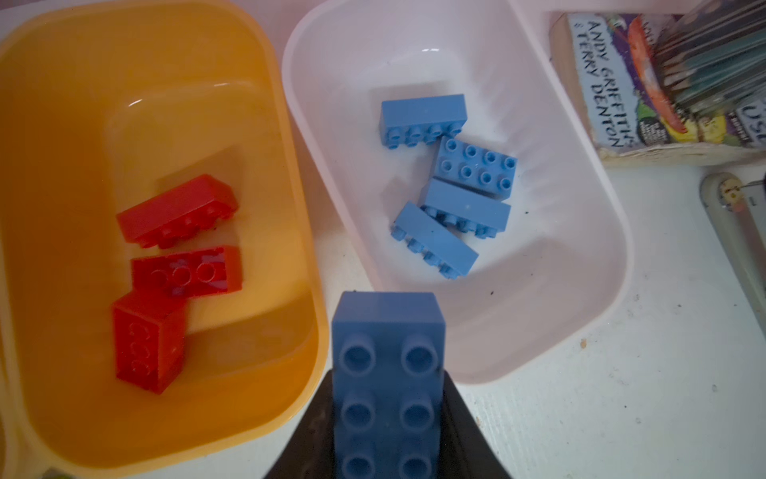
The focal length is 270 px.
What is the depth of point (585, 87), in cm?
22.0
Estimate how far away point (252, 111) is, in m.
0.218
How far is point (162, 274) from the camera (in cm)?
18.5
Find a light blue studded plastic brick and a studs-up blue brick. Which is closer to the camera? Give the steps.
Light blue studded plastic brick: at (451, 203), depth ≈ 19.5 cm
Studs-up blue brick: at (387, 326), depth ≈ 7.2 cm
Comparison: 7.2 < 19.5
Answer: studs-up blue brick
